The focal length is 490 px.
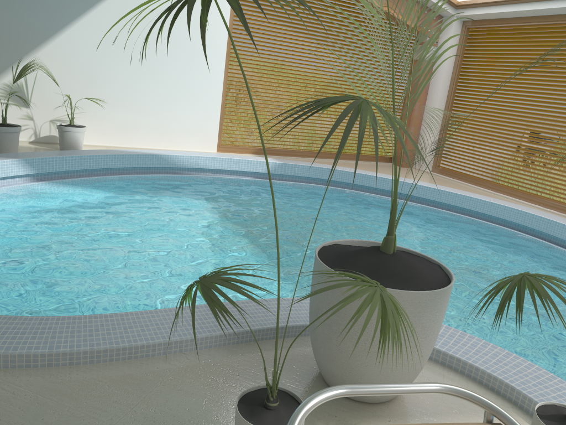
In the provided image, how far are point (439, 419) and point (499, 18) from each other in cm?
850

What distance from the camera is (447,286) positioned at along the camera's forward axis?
84.7 inches

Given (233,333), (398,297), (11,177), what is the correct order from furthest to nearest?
(11,177) > (233,333) > (398,297)

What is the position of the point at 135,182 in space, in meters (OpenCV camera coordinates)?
(-2.12, -0.42, 7.04)

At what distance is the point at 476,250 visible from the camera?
6.01 meters

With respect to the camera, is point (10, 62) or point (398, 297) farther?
point (10, 62)

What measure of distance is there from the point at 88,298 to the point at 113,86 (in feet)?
17.2

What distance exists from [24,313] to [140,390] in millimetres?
1454

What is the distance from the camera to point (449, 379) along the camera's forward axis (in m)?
2.63

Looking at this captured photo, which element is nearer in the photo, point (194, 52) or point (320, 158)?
point (194, 52)

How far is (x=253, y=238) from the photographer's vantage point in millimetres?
5323

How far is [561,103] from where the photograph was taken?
801cm

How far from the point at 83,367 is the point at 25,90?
6357 millimetres

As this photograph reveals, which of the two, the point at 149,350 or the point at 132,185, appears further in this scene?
the point at 132,185

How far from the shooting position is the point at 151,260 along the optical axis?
433 cm

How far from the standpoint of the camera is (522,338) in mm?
3804

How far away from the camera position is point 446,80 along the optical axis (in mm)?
9815

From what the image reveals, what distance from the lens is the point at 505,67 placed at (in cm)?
903

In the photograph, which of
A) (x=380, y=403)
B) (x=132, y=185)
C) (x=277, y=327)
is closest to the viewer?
(x=277, y=327)

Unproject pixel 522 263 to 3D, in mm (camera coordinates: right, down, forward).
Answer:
(2798, 597, 5723)

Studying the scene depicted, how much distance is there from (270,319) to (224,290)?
1172 mm

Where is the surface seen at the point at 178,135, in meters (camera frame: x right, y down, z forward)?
(-1.82, -1.34, 8.50)

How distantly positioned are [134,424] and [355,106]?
1574mm
